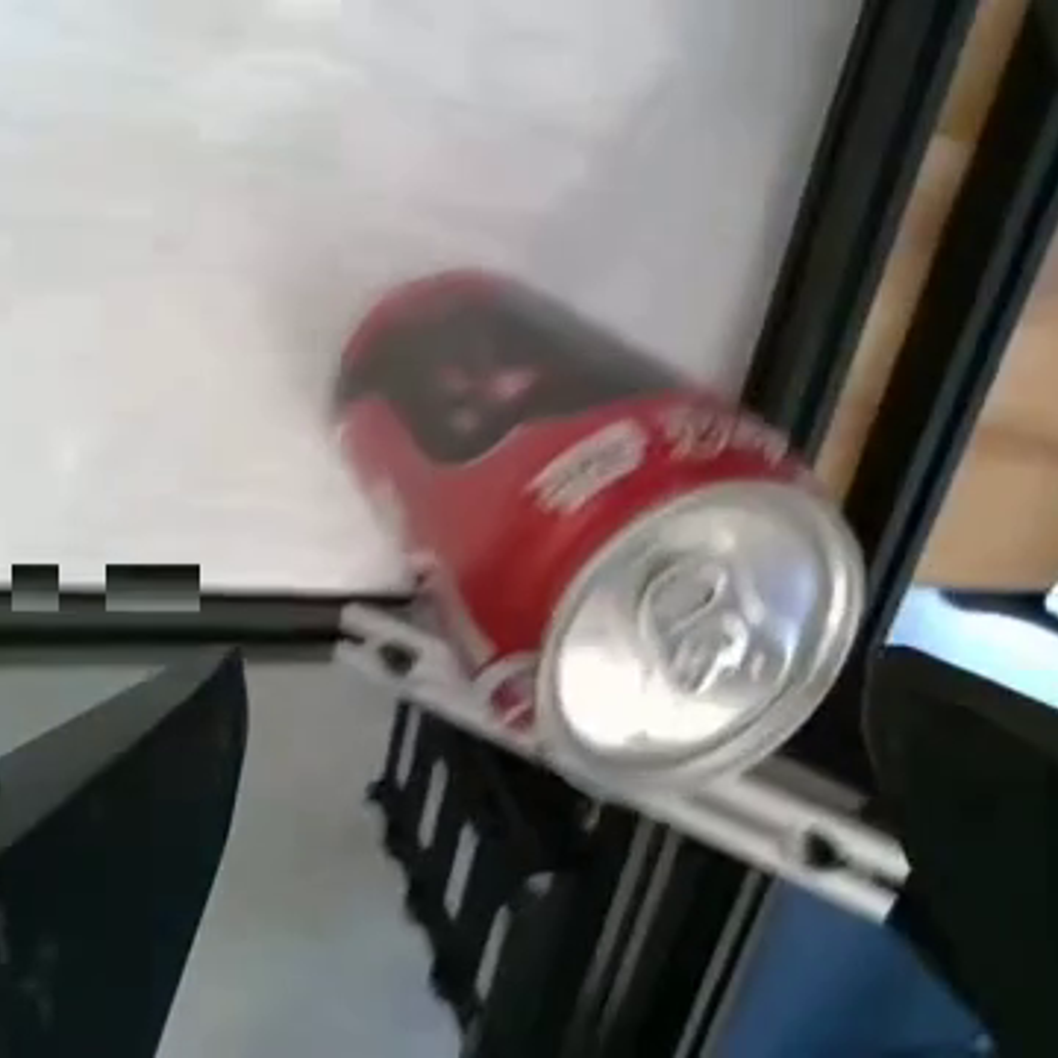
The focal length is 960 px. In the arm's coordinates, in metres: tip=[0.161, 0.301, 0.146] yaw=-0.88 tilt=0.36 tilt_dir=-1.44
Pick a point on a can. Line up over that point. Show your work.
Can: pixel (636, 556)
Going straight down, the gripper lands at: (463, 507)
Error right in the image ≈ 0.018 m
Error up in the image ≈ 0.001 m
Image right, in the arm's axes = (cos(yaw), sin(yaw)) = (cos(-0.88), sin(-0.88)) = (0.637, -0.771)
Image up, in the arm's axes = (-sin(yaw), cos(yaw)) = (0.771, 0.637)
Move = error right × image right + error up × image up = 0.018 × (0.637, -0.771) + 0.001 × (0.771, 0.637) = (0.012, -0.013) m
Goal = tip + move = (0.161, 0.301) + (0.012, -0.013) = (0.173, 0.288) m
Length of the move = √(0.012² + (-0.013)²) = 0.018 m
Lined up before moving (within 0.02 m)? 0.018 < 0.02, so yes
